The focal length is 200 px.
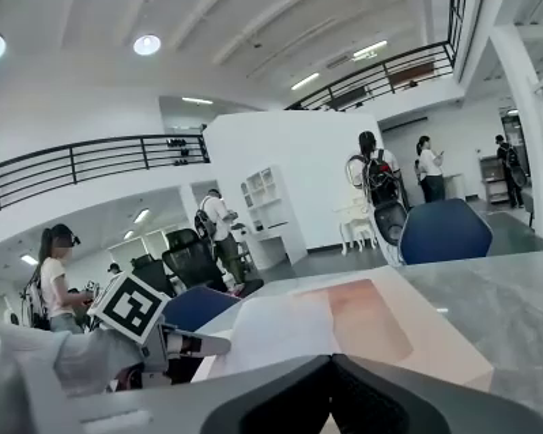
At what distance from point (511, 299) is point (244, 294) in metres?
1.759

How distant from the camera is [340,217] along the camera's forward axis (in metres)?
3.081

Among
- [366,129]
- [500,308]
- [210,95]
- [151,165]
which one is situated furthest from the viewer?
[210,95]

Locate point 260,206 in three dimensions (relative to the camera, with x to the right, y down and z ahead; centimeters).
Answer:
(-22.7, -22.7, 442.5)

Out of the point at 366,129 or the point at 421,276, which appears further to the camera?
the point at 366,129

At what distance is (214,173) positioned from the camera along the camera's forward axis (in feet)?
17.715

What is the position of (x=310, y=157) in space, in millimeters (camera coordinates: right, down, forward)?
(678, -1102, 3726)

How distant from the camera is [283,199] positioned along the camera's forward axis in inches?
161.96

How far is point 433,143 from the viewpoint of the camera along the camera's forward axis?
387.2 cm

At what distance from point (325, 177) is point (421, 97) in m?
2.719

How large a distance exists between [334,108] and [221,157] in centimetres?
299.2

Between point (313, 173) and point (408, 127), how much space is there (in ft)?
9.399

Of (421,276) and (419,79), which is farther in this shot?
(419,79)

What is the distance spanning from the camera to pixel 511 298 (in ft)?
0.544

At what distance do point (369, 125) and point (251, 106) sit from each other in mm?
5260

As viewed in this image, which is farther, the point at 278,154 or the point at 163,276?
the point at 278,154

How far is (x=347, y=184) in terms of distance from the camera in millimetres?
3386

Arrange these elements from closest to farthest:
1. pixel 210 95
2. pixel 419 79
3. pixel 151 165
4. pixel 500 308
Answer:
pixel 500 308, pixel 419 79, pixel 151 165, pixel 210 95

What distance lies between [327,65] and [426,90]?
15.540 ft

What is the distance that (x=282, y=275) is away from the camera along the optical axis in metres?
3.339

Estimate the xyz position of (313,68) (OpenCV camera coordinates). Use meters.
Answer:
(1.249, -5.701, 7.176)

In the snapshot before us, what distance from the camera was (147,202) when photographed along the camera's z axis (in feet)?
17.077

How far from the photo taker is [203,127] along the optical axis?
6058 mm
